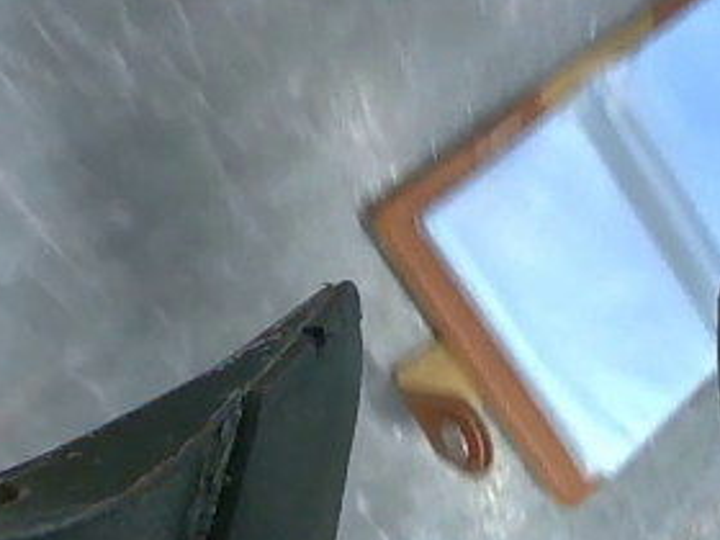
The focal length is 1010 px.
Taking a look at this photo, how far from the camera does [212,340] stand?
0.258 m

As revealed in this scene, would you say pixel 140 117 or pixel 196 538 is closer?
pixel 196 538

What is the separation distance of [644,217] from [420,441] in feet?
0.285

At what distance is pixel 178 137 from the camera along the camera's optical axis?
0.814ft

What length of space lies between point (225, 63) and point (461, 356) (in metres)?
0.097

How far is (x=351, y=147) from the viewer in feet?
0.853

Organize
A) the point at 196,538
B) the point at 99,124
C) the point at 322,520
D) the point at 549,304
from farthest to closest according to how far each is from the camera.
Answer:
the point at 549,304, the point at 99,124, the point at 322,520, the point at 196,538

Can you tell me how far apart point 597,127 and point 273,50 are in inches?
3.48

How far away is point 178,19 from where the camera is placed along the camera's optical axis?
9.60 inches

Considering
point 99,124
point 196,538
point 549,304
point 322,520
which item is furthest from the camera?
point 549,304

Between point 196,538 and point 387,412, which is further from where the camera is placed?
point 387,412

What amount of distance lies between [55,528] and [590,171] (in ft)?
0.726

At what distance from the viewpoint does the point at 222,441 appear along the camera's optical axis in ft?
0.308

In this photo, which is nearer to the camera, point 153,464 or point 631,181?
point 153,464

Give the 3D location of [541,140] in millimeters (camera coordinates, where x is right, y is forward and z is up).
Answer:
(48, 265, 35)

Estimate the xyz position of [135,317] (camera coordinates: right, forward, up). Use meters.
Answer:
(-0.051, 0.252, -0.011)

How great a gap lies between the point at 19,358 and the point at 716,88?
19.4 centimetres

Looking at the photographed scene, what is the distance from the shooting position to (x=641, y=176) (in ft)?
0.900

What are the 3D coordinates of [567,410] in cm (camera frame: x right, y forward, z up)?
(5.8, 28.4, -4.0)

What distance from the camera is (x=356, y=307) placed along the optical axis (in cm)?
14.8

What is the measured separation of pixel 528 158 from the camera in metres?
0.264

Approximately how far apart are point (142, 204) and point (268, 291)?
0.037 meters

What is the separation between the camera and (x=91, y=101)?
242 mm
